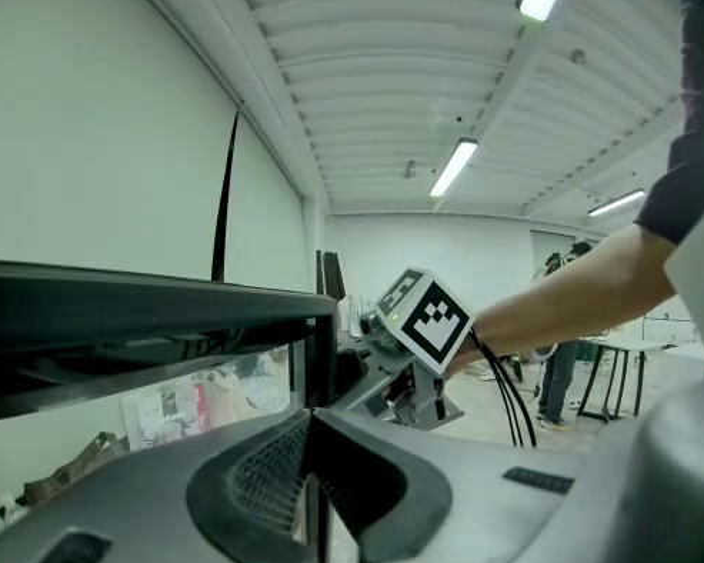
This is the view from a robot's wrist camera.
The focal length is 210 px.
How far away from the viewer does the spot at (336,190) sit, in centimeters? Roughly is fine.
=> 356 centimeters
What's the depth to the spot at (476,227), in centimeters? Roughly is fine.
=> 397 centimeters
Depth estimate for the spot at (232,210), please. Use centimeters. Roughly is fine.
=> 133 centimeters
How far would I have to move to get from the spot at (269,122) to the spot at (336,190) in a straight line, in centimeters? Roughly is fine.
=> 201 centimeters
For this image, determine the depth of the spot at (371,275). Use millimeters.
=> 3898 millimeters
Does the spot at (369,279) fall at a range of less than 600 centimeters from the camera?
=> yes
